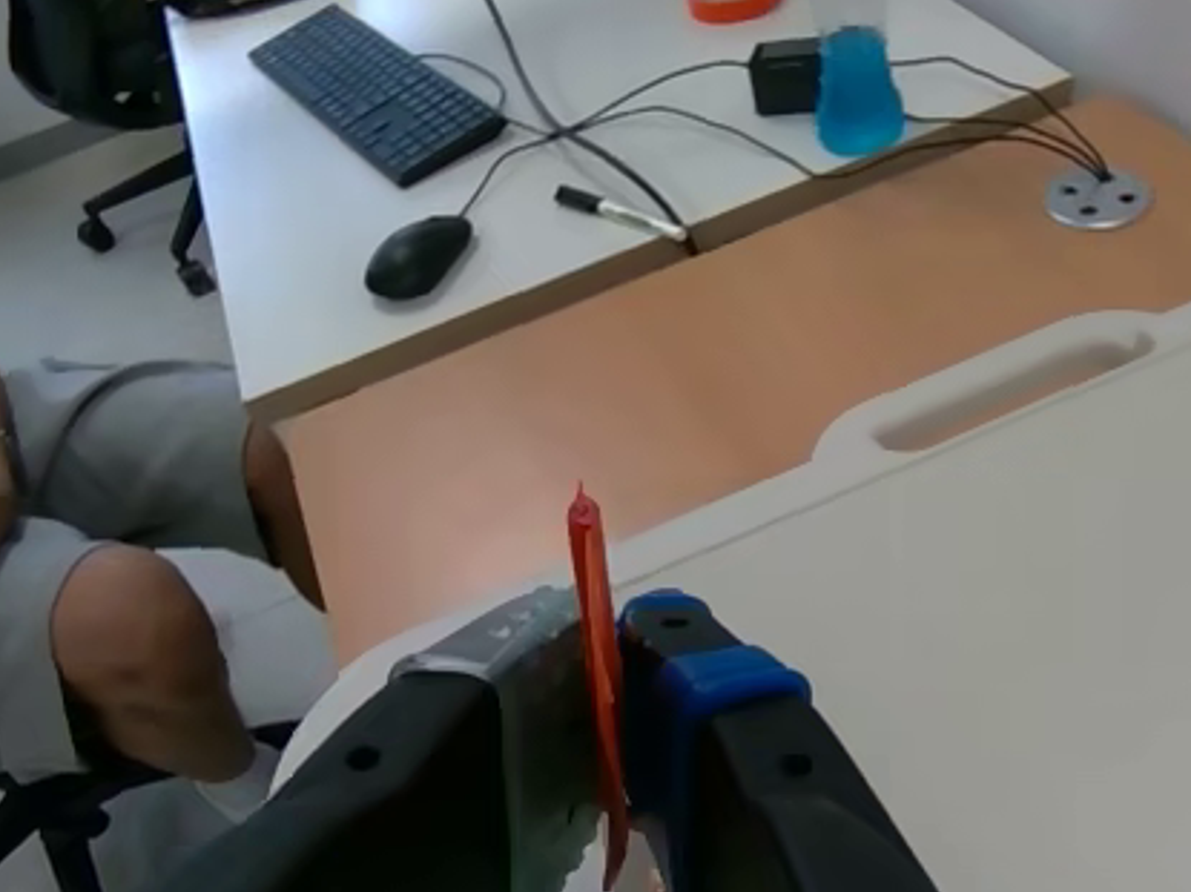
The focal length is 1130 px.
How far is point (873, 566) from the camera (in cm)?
33.6
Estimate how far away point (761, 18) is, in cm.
101.5
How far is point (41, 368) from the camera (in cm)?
107.3
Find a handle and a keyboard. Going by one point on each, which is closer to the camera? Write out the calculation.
Handle: pixel (1071, 351), depth ≈ 39.5 cm
Keyboard: pixel (391, 107), depth ≈ 100.1 cm
Compare the depths: 39.5 < 100.1
Answer: handle
